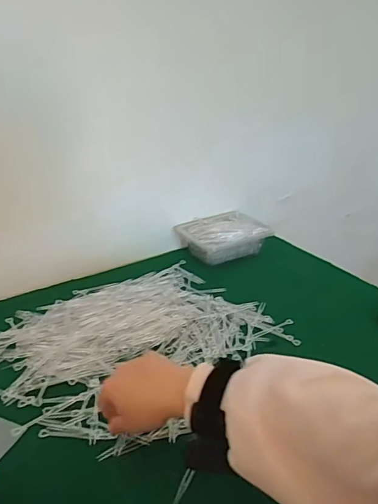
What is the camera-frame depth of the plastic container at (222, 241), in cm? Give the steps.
Edge pixels: (186, 247), (266, 225)
Physical size across the line of sight ≈ 17.8 cm
Apparent size = √((266 - 186)² + (247 - 225)²) = 83 px
Focal length ≈ 440 px
Depth = focal length · physical size / apparent size = 440 · 17.8 / 83 = 94.4 cm
